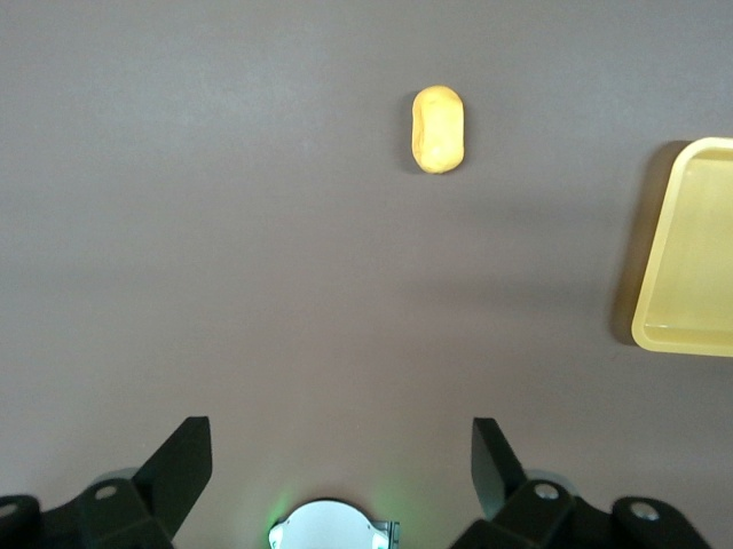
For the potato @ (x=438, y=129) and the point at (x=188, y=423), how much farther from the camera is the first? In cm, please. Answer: The potato @ (x=438, y=129) is more remote from the camera than the point at (x=188, y=423) by 32.0 cm.
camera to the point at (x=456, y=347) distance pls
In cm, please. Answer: The range from the camera to the point at (x=456, y=347) is 58.4 cm.
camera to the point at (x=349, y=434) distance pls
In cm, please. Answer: The z-distance from the camera to the point at (x=349, y=434) is 62.9 cm.
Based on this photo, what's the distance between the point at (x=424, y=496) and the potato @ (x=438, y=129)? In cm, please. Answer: In the real scene, the point at (x=424, y=496) and the potato @ (x=438, y=129) are separated by 51.6 cm, point to point.
